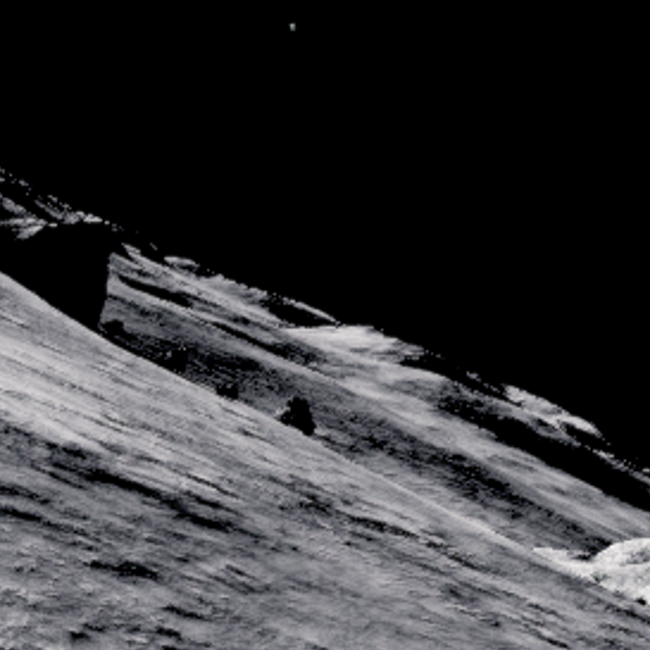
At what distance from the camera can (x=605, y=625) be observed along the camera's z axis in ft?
80.6

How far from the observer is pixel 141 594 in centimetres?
1039

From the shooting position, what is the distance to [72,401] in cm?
1955

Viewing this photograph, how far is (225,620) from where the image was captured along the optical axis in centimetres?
1101

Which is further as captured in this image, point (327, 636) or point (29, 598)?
point (327, 636)

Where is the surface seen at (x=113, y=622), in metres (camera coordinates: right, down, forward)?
(-2.71, 3.82, 9.16)

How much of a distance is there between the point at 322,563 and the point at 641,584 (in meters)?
34.8

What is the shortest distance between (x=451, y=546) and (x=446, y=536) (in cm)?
121

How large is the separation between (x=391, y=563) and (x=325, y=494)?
4.63m

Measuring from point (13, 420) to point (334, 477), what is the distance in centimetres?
1410

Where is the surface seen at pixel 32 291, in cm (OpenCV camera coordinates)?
(-1749, -190, 4321)

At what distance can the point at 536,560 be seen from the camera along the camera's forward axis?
30.3 metres

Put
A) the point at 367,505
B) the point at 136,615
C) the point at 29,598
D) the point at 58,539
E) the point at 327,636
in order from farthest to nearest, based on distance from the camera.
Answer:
the point at 367,505
the point at 327,636
the point at 58,539
the point at 136,615
the point at 29,598

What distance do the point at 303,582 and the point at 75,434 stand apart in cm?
617

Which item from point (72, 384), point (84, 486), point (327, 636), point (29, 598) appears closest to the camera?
point (29, 598)

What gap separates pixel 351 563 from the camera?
17623 millimetres

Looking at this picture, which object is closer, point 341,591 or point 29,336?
point 341,591

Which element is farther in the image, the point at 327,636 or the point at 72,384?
the point at 72,384

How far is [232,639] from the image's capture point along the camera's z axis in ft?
34.5

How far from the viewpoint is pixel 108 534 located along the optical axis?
468 inches

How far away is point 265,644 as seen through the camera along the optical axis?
1094cm

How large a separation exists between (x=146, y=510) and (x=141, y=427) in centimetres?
678

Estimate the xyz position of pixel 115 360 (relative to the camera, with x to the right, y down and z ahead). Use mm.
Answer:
(-8384, 1496, 29209)
